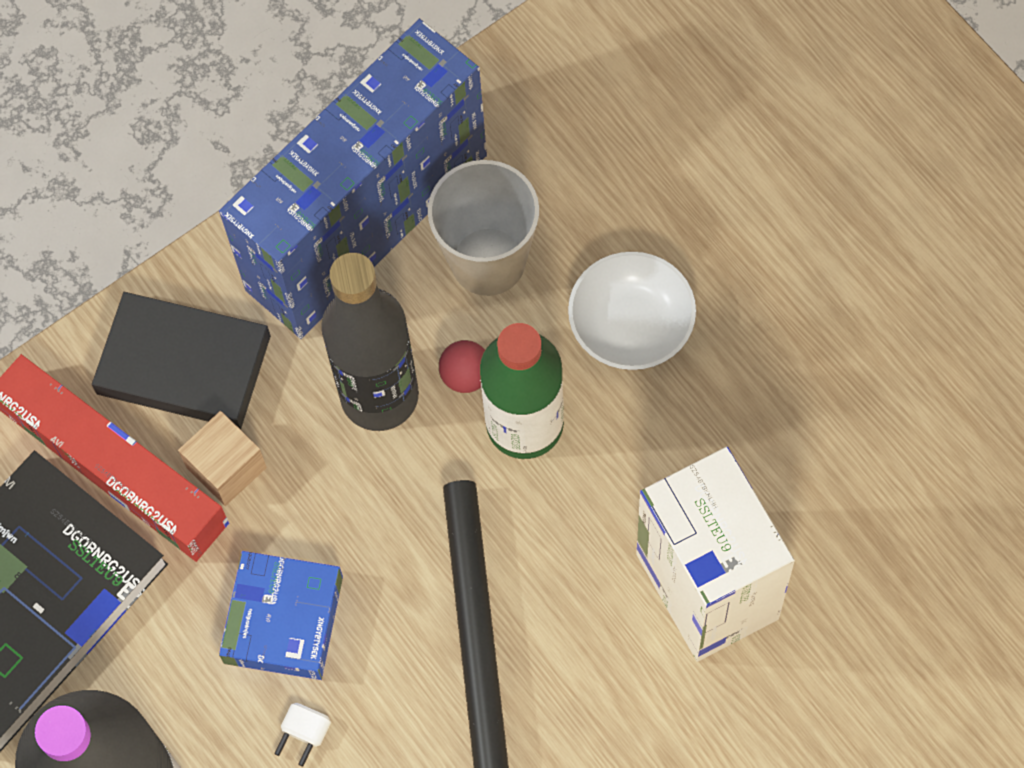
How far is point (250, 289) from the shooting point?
1.903m

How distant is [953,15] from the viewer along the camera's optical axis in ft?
6.522

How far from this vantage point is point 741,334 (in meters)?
1.897

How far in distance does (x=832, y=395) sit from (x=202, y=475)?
47.3 centimetres

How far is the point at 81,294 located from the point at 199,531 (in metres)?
0.833

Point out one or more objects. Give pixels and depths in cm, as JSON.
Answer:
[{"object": "plug", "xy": [303, 728], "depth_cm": 178.4}, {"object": "bowl", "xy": [632, 310], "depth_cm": 190.2}]

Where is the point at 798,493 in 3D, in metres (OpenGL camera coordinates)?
(0.212, -0.081, -1.851)

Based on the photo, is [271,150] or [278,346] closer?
[278,346]

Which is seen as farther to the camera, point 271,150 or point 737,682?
point 271,150

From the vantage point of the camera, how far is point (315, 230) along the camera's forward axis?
5.843 feet

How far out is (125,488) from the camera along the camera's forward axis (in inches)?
71.73

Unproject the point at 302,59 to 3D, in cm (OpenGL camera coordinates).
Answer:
(-22.4, 34.7, -267.7)

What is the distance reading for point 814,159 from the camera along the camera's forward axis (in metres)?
1.947

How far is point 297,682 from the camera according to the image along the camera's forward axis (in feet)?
5.943

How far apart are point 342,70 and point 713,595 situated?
1153 mm

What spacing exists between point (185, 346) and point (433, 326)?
0.188 m

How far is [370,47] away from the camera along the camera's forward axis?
2.679m

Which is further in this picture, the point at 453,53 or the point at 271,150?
the point at 271,150
